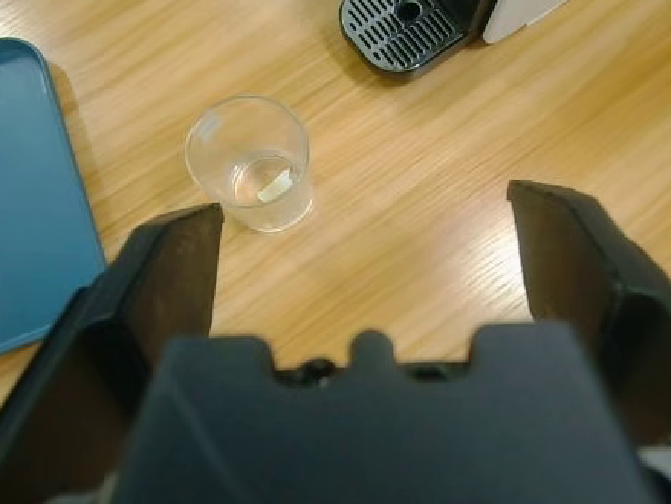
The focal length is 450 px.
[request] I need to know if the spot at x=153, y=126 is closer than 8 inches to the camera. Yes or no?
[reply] no
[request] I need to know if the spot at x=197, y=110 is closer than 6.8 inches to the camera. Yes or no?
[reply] no
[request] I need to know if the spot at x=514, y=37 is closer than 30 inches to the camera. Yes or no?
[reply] yes
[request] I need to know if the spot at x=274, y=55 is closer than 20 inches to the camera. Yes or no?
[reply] yes
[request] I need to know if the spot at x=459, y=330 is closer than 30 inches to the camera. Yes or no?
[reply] yes
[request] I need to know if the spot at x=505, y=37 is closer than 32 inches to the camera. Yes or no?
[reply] yes
